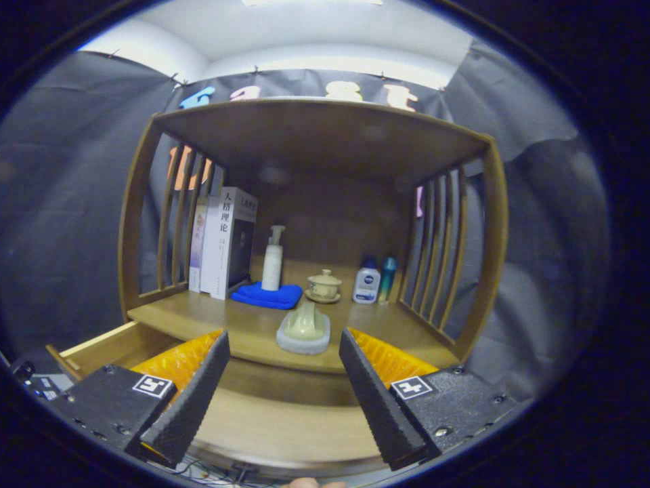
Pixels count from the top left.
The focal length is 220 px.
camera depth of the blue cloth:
44.6cm
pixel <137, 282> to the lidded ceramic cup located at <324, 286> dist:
39.4cm
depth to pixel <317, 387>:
30.7cm
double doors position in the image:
not visible
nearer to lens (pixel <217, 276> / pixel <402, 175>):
pixel <217, 276>
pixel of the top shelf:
<324, 132>
